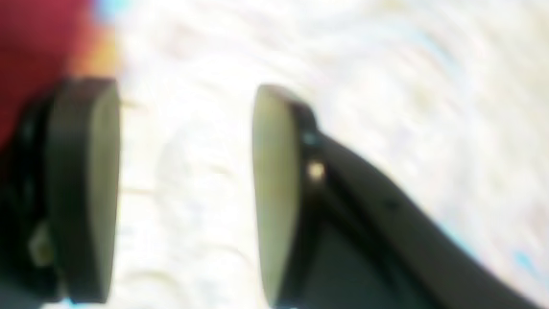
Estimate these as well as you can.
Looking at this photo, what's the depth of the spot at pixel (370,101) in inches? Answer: 8.4 inches
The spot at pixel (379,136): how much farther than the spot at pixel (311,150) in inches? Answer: 5.0 inches
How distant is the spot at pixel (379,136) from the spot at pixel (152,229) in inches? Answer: 3.9 inches
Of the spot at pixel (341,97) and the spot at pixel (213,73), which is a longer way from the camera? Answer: the spot at pixel (341,97)
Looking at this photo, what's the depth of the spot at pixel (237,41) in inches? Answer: 6.9 inches
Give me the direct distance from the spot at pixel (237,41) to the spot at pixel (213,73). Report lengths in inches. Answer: 0.5 inches
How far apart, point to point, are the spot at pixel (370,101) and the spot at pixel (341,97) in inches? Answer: 0.6 inches
